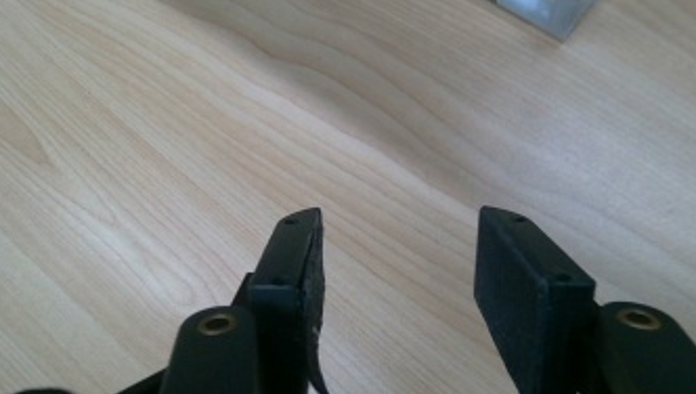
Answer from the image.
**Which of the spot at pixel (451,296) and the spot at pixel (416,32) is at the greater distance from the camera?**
The spot at pixel (416,32).

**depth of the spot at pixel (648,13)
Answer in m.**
0.197 meters.

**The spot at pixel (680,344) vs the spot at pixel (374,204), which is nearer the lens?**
The spot at pixel (680,344).

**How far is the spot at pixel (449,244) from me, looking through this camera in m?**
0.188 meters.

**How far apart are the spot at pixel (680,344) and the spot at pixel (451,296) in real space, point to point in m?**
0.124 meters.

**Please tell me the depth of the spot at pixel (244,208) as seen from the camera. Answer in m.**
0.206 meters.

